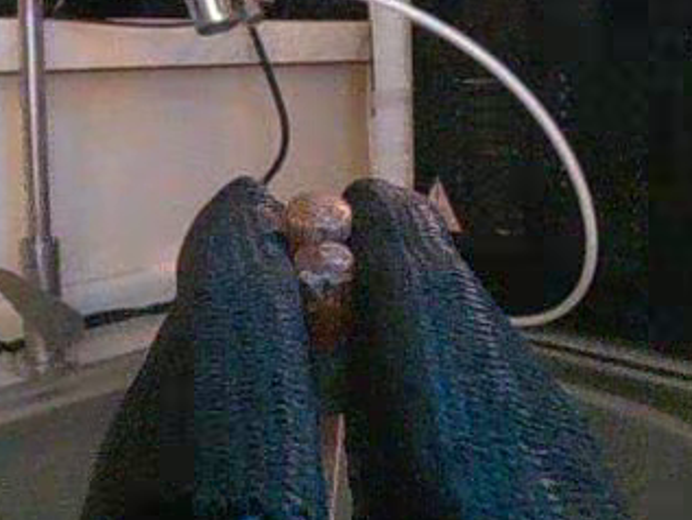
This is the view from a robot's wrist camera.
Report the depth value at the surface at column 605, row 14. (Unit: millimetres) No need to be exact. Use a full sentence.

In this image, the depth of the surface at column 605, row 14 is roughly 598 millimeters.

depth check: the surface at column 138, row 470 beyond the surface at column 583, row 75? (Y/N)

N

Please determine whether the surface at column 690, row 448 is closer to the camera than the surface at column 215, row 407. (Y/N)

N

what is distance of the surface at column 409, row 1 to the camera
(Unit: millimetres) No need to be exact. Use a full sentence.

In camera coordinates, the surface at column 409, row 1 has a depth of 708 millimeters.

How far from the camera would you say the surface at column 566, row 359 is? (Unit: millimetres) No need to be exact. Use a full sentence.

The image puts the surface at column 566, row 359 at a depth of 633 millimeters.

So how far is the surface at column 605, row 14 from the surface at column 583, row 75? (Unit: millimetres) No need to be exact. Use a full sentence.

The distance of the surface at column 605, row 14 from the surface at column 583, row 75 is about 43 millimeters.

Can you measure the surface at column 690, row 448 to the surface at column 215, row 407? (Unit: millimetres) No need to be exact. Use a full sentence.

The distance separating the surface at column 690, row 448 and the surface at column 215, row 407 is roughly 521 millimeters.

